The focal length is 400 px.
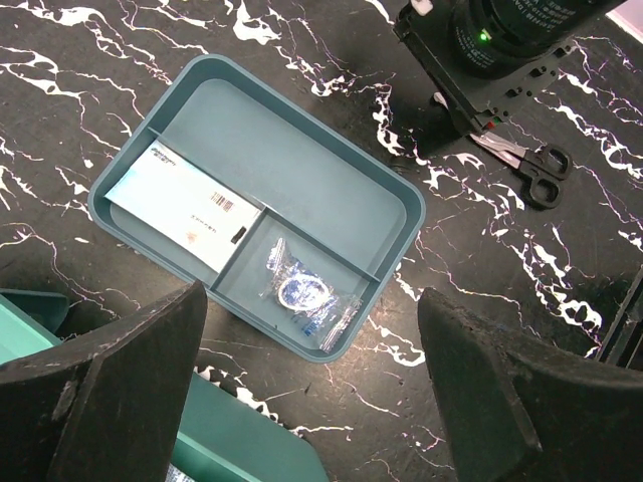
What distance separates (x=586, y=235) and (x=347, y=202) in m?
0.227

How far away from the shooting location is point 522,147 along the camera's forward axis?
35.5cm

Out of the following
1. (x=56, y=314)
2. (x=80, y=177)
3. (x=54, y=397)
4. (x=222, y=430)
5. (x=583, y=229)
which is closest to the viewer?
(x=54, y=397)

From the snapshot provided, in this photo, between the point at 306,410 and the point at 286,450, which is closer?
the point at 286,450

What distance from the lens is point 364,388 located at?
31.5 cm

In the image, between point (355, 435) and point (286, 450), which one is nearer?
point (286, 450)

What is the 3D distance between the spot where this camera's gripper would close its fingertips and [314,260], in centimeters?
16.9

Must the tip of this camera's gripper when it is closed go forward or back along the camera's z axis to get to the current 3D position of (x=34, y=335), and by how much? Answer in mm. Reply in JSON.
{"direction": "forward", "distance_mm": 36}

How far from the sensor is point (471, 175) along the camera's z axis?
34.7cm

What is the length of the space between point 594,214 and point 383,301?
0.722ft

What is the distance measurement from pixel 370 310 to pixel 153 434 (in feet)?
0.772

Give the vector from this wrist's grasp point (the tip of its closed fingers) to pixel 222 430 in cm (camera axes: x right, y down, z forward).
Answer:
(-4.8, 8.2, 6.3)

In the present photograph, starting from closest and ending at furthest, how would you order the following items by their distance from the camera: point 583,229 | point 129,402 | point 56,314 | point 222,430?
point 129,402 < point 222,430 < point 56,314 < point 583,229

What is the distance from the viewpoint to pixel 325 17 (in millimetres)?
343

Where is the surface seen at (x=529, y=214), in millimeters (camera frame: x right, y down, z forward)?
(194, -26, 352)

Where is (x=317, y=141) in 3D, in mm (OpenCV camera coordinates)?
(3, -85, 325)

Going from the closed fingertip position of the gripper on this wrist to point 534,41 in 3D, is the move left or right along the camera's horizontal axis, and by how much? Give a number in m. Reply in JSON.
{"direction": "right", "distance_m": 0.111}

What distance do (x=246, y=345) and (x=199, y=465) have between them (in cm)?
8.9

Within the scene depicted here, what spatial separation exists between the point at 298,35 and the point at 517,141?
8.59 inches

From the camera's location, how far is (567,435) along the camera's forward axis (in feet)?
0.201

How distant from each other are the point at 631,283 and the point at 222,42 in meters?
0.425

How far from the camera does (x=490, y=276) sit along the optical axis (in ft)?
1.117

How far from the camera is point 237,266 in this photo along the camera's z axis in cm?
30.7

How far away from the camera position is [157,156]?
0.301m

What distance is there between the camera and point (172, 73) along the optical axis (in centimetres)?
31.8

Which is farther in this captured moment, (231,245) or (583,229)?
(583,229)

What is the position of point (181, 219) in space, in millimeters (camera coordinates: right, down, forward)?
(-100, -18, 295)
